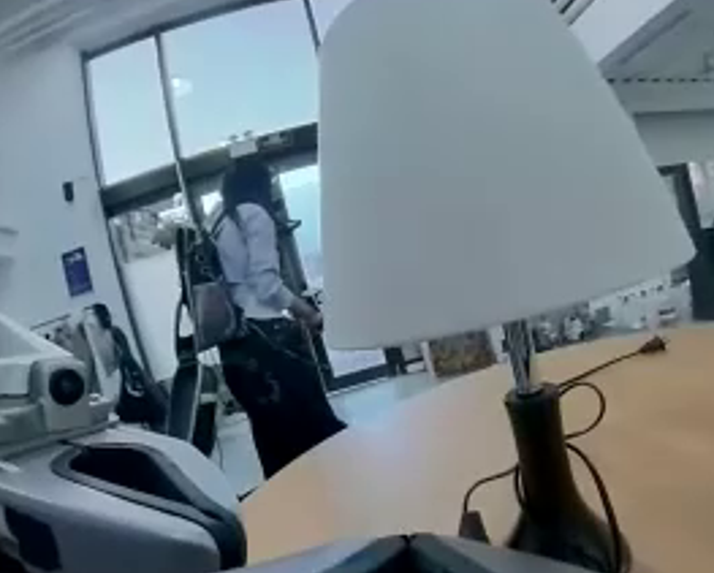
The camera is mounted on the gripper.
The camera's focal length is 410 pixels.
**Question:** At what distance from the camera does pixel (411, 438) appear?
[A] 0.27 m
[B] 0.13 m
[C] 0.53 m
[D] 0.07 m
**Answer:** [C] 0.53 m

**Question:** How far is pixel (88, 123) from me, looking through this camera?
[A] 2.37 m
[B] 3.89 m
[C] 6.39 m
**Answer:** [B] 3.89 m

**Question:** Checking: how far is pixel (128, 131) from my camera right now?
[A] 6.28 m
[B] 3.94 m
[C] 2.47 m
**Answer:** [B] 3.94 m

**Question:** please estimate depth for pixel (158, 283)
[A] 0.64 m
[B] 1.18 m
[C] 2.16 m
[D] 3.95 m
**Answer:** [D] 3.95 m

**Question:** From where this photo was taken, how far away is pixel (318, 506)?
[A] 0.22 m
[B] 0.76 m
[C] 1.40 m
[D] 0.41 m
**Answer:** [D] 0.41 m

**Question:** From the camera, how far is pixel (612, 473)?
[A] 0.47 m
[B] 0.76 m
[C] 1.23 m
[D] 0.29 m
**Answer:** [D] 0.29 m

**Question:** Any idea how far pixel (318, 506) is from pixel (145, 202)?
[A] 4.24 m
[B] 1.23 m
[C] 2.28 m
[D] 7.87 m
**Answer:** [A] 4.24 m

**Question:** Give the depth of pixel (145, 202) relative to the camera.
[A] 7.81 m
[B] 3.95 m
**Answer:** [B] 3.95 m

